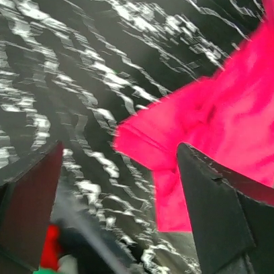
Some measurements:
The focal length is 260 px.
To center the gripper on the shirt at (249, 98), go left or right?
right
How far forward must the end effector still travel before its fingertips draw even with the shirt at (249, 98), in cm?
15.2
